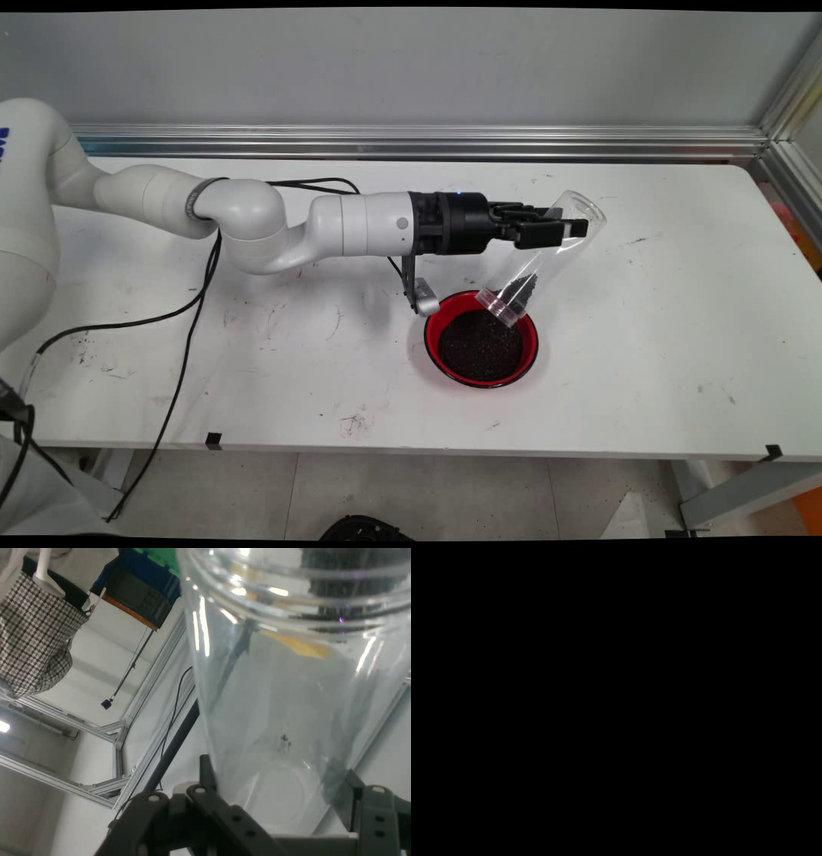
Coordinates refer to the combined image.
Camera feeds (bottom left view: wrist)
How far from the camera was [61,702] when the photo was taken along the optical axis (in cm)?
321.4

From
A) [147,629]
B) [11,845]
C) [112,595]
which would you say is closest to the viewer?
[112,595]

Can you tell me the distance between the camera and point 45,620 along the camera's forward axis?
5.740ft

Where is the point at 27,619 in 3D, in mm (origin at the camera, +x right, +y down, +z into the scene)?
(-787, -364, 1734)

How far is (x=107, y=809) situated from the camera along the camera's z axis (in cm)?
223.2

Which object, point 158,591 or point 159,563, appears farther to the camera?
point 158,591

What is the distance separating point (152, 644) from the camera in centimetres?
322.2

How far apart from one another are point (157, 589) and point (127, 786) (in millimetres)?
1240

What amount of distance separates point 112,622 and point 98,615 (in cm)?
11.5

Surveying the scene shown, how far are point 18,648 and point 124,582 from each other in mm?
899

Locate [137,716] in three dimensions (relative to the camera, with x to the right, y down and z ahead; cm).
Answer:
(-52.4, 11.5, 300.4)

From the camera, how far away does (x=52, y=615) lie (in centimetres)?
175.2

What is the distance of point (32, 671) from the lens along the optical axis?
182.3 cm

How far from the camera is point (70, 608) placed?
178.2 cm

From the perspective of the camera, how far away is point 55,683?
6.391 ft

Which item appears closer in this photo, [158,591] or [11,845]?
[158,591]

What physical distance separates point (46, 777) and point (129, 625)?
1.450m
